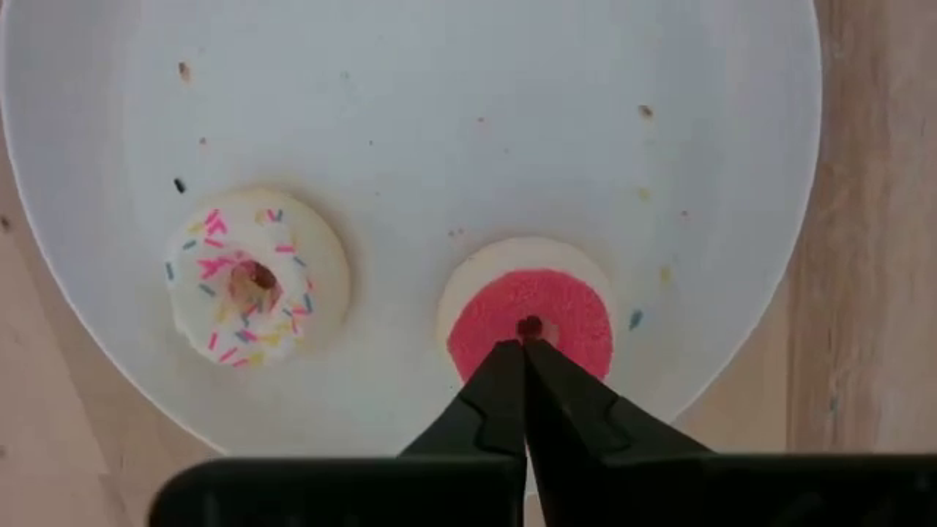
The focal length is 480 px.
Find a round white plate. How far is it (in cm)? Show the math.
Pixel: (444, 117)
Edge pixels: (32, 227), (798, 227)
Apparent size = 798 - 32 = 766 px
Real size ≈ 19.1 cm
Depth = focal length * real size / apparent size = 480 * 19.1 / 766 = 12.0 cm
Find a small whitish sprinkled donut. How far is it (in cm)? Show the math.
Pixel: (258, 273)
Edge pixels: (170, 294), (344, 258)
Apparent size = sqrt((344 - 170)^2 + (294 - 258)^2) = 178 px
Real size ≈ 4.5 cm
Depth = focal length * real size / apparent size = 480 * 4.5 / 178 = 12.1 cm
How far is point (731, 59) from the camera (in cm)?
11.2
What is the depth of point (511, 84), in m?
0.12
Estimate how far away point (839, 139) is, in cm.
12.9
